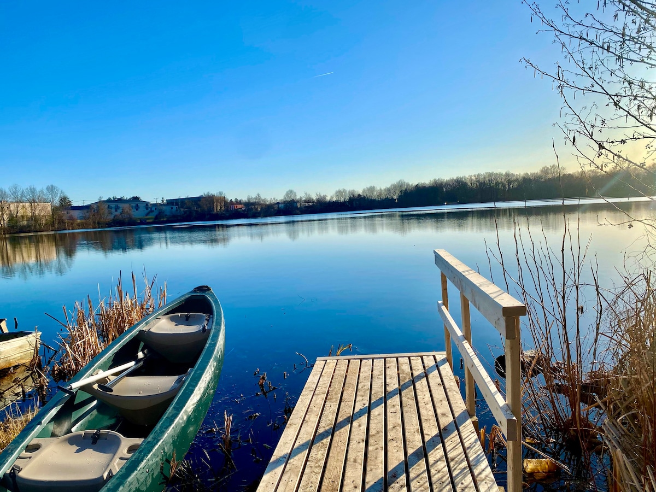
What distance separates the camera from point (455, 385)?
3.21 m

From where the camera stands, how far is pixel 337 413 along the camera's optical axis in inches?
113

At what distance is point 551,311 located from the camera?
318 inches

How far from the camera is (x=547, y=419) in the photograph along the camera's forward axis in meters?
3.96

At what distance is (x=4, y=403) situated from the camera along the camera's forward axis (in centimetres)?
573

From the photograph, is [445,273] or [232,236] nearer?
[445,273]

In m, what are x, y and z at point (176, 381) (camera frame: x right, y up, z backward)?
(-1.59, -1.43, -4.06)

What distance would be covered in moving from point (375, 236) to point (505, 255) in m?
12.9

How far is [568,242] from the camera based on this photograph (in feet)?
49.5

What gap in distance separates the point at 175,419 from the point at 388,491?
2014 millimetres

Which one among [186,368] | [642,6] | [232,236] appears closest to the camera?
[642,6]

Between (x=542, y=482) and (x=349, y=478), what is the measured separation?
2.28m

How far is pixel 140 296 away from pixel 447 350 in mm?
9976

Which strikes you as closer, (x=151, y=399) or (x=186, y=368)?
(x=151, y=399)

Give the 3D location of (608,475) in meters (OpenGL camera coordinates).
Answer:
(1.96, -1.60, -2.70)

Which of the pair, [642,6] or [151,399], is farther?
[151,399]

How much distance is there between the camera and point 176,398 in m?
3.52

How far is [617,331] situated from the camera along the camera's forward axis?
2820 mm

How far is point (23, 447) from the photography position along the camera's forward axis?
9.29ft

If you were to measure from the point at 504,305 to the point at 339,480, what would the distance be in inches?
51.2

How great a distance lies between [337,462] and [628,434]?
6.00 feet

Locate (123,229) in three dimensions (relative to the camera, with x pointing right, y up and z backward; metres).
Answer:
(-32.95, 2.60, -62.38)

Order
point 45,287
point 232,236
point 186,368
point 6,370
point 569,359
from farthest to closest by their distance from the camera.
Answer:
point 232,236
point 45,287
point 6,370
point 186,368
point 569,359
